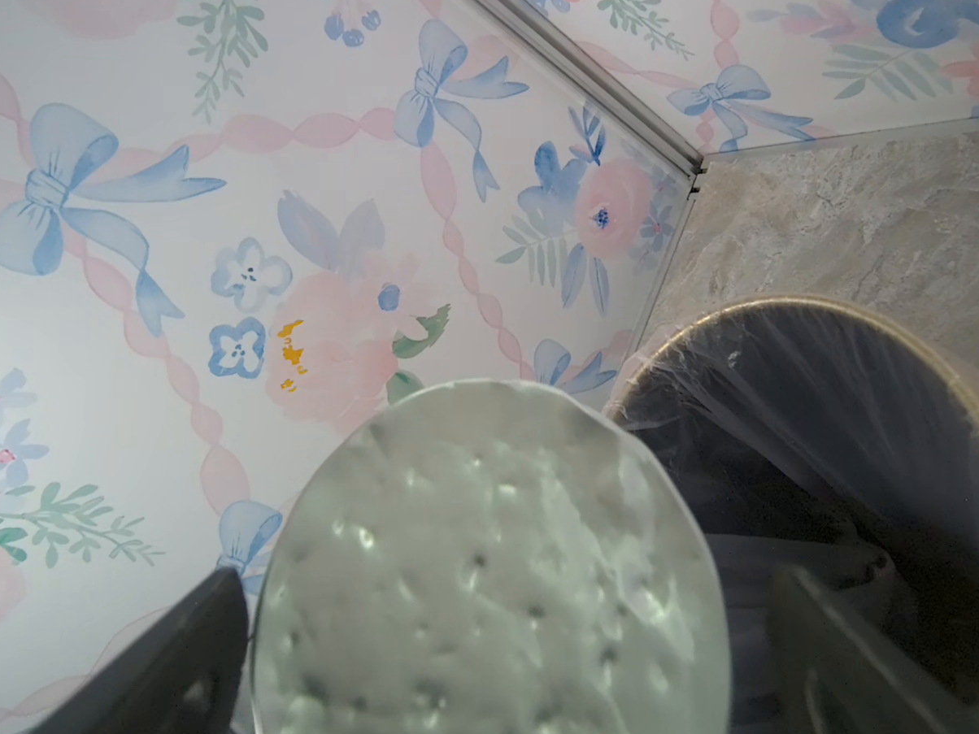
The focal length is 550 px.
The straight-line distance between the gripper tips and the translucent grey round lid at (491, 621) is 7 millimetres.
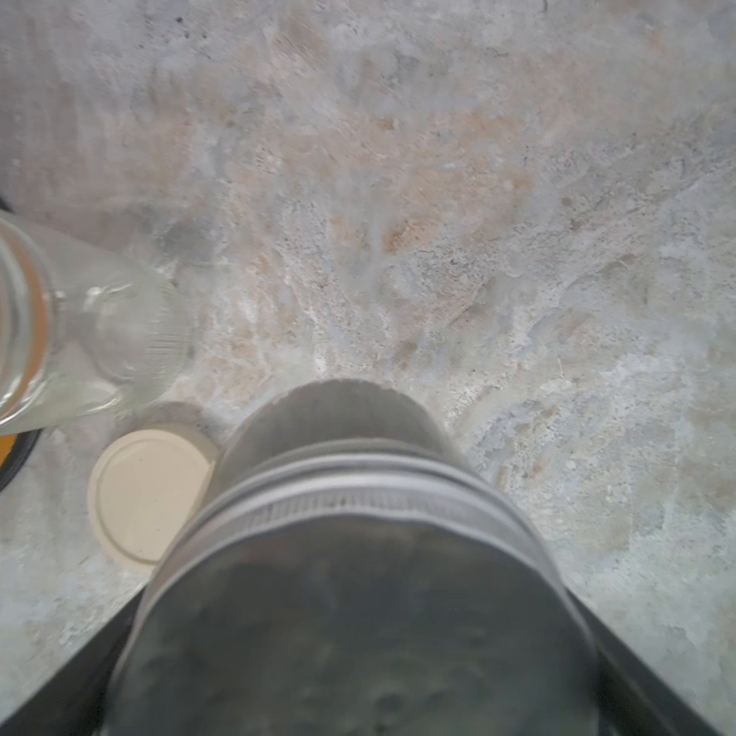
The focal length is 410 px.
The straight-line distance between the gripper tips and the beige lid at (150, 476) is 192 millimetres.
